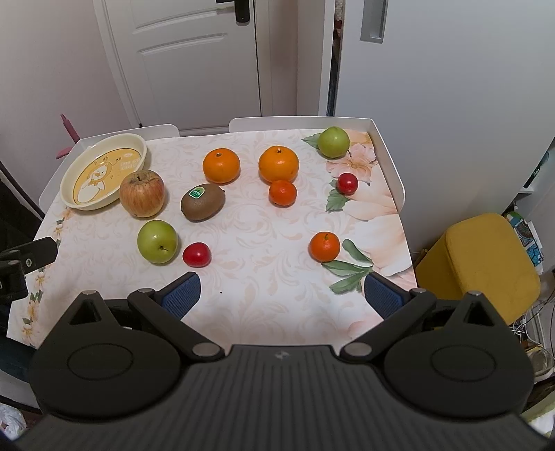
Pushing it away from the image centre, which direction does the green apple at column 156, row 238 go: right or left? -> Left.
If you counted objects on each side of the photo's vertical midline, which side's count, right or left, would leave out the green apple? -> Right.
